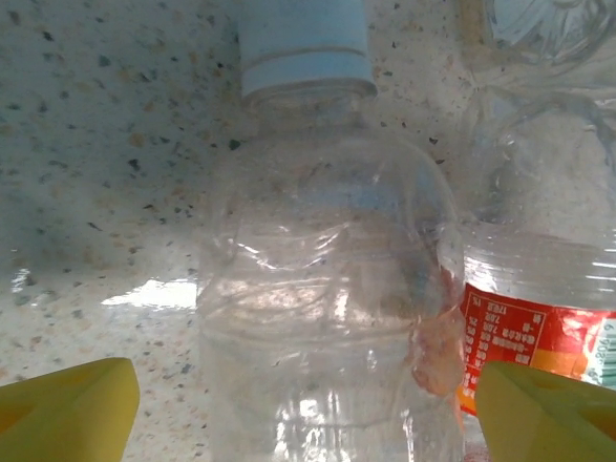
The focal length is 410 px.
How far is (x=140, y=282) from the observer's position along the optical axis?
12.0 centimetres

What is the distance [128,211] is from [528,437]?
10.7cm

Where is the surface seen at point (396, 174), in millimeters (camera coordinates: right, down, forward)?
(27, -17, 125)

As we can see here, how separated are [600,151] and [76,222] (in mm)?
178

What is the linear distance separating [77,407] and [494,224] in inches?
5.19

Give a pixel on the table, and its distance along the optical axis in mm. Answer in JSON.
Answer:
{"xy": [80, 137], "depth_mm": 103}

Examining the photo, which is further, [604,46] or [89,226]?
[604,46]

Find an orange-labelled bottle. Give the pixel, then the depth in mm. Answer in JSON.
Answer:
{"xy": [536, 331], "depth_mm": 97}

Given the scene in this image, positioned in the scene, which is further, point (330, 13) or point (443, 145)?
point (443, 145)

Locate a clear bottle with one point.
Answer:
[326, 326]

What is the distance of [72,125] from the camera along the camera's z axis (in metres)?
0.10

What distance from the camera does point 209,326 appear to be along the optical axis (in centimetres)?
13.0

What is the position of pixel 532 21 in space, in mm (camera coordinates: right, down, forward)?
(71, -66, 128)

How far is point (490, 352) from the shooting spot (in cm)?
10.7

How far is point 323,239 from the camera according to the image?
0.12 metres

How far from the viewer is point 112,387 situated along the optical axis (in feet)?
0.27

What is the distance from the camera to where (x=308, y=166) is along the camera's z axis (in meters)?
0.12

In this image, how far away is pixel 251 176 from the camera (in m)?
0.12

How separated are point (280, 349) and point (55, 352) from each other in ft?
0.22

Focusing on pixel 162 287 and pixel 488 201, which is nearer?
pixel 162 287
